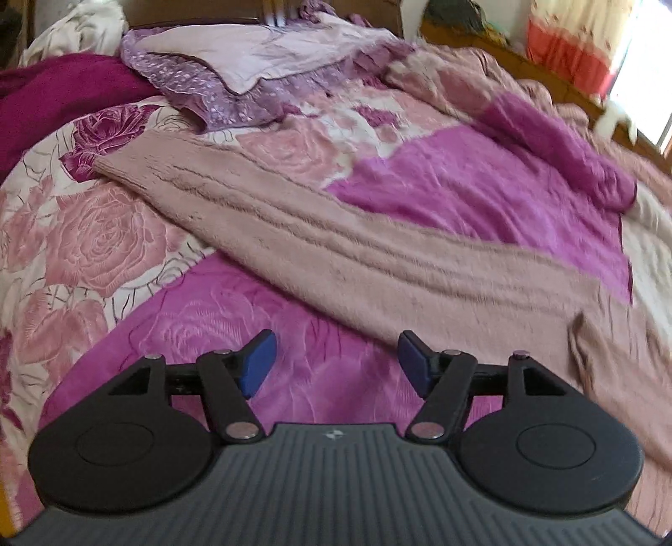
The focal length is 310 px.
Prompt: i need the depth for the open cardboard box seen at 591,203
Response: not in the image

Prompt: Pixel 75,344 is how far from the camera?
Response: ~122 mm

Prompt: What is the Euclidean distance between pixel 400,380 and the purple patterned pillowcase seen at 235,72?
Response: ~368 mm

